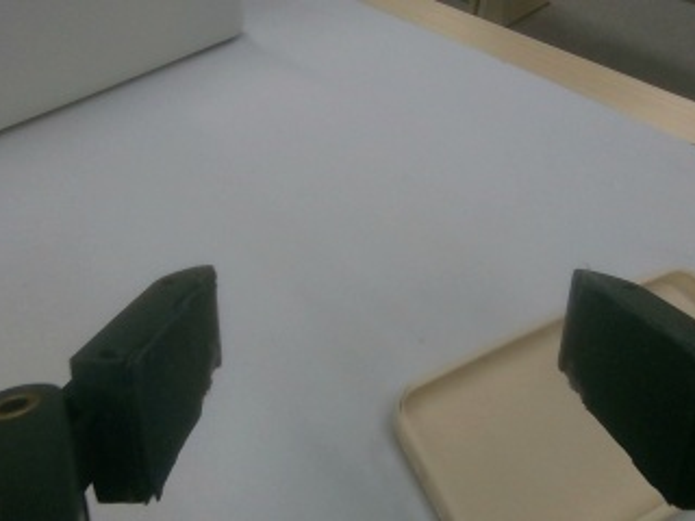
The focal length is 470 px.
The camera sees the white bin at x=48, y=55 at a depth of 29 cm.
Checking the beige tray at x=504, y=433 against the spot at x=316, y=22, the one with less depth is the beige tray at x=504, y=433.
Of the two, the spot at x=198, y=33 and the spot at x=413, y=383, the farther is the spot at x=198, y=33.
The real-world distance between the beige tray at x=504, y=433 and the white bin at x=48, y=55 is approximately 33 cm.
The spot at x=196, y=24 and the spot at x=398, y=66 sit about 15 cm from each other.
The spot at x=187, y=359 has a depth from the camera of 8 cm.
In the real scene, the spot at x=187, y=359 and the spot at x=316, y=22 are separated by 38 cm, point to point.
The spot at x=398, y=66 lies at roughly 36 cm from the camera.
